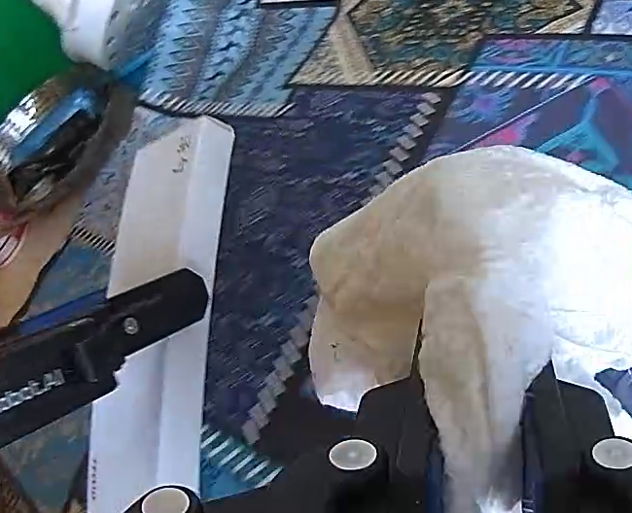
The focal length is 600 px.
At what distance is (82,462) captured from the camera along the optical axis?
33.3 cm

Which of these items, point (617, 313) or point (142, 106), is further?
point (142, 106)

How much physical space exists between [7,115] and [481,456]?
58.4cm

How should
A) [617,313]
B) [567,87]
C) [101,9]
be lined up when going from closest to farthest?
[617,313] < [567,87] < [101,9]

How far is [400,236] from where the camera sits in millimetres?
119

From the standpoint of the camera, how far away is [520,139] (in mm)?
292

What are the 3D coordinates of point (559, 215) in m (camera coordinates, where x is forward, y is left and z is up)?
(0.103, -0.045, 0.007)

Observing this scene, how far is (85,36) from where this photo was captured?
1.520 feet

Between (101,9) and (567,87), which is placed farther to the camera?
(101,9)

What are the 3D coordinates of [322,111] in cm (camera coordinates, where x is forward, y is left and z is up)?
(39.1, -0.3, 9.6)

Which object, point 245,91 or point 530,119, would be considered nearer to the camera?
point 530,119

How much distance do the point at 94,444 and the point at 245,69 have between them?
1.029 ft

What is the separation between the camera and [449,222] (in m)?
0.110

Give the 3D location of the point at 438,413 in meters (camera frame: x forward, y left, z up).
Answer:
(0.095, -0.019, -0.026)

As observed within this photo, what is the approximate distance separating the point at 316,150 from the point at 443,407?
293mm

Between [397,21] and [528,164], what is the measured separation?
0.334m

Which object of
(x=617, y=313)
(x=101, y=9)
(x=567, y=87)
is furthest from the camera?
(x=101, y=9)

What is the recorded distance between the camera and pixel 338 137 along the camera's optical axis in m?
0.368

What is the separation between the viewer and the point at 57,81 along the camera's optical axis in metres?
0.526

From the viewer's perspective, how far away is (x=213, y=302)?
343mm

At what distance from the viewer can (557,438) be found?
0.080 meters

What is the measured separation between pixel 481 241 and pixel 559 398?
1.26 inches

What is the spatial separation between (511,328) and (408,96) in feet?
0.929
